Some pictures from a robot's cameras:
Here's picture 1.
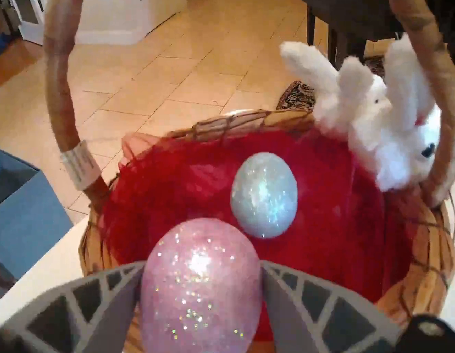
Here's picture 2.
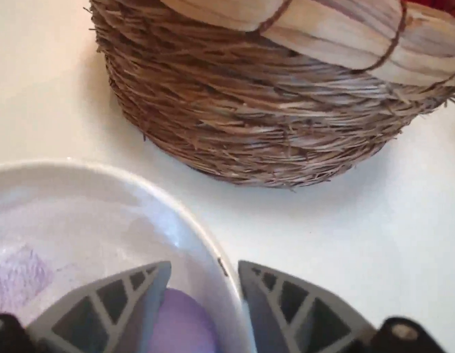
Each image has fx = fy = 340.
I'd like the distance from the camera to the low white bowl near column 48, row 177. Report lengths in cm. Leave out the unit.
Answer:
11.9
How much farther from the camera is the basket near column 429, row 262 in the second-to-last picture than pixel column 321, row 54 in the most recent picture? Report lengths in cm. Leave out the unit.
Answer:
7.6
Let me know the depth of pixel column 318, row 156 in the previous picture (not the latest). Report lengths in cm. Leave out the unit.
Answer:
24.7
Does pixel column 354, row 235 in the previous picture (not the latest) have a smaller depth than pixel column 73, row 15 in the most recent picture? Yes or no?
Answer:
Yes.
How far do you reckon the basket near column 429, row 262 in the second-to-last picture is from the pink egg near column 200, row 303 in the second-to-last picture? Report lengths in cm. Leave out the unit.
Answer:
14.3
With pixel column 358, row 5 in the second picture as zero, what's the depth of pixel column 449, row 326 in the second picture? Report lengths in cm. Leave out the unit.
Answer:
8.9
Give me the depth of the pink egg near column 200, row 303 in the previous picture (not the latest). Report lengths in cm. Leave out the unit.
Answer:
10.6
